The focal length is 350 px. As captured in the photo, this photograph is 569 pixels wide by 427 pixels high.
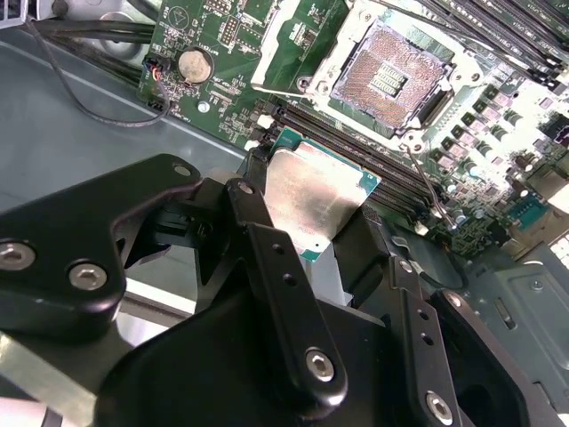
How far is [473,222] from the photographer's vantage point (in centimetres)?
28.9

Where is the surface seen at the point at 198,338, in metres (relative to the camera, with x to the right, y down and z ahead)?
(-0.016, 0.024, 0.067)

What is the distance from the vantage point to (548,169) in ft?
0.831

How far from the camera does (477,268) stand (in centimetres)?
27.7

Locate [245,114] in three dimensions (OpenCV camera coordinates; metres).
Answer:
(-0.026, -0.066, 0.243)

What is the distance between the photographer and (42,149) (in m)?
0.167

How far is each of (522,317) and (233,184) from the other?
0.218 m

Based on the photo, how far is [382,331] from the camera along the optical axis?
0.092 m

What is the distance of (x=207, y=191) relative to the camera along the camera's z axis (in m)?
0.114

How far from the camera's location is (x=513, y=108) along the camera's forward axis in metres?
0.234

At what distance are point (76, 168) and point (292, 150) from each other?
108 mm

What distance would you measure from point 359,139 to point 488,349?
177 mm

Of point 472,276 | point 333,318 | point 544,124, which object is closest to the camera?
point 333,318

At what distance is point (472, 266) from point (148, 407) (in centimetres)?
30.6

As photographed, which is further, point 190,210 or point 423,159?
point 423,159

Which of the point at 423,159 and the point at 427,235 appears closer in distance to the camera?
the point at 423,159

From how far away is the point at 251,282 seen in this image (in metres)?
0.082

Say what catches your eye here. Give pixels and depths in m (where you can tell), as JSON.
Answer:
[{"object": "thin wire locking lever", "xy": [433, 196]}, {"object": "cpu cover", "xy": [268, 67], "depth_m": 0.224}]
